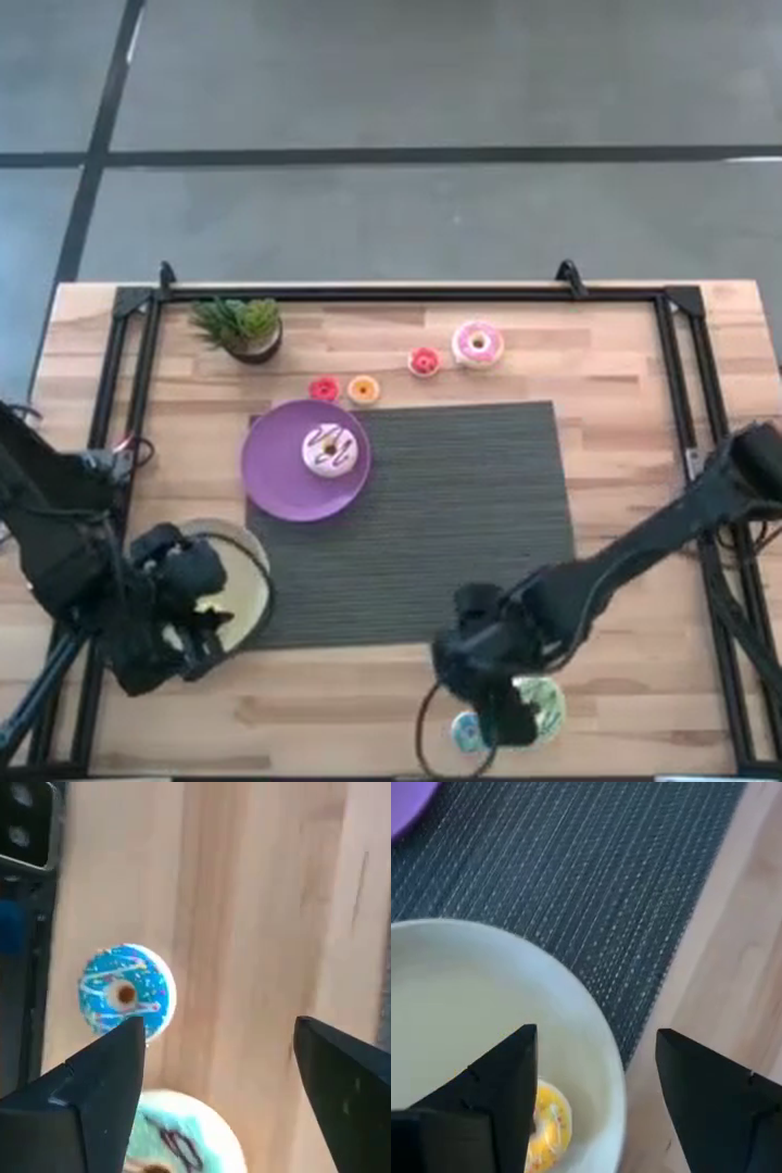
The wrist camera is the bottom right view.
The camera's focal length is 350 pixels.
Q: What planar move lines the claw up with the yellow donut at (549, 1121), no forward motion, in millimeters?
A: Left by 22mm and down by 79mm
Q: How far must the jaws travel forward to reach the level of the yellow donut at (549, 1121), in millimeters?
A: 54mm
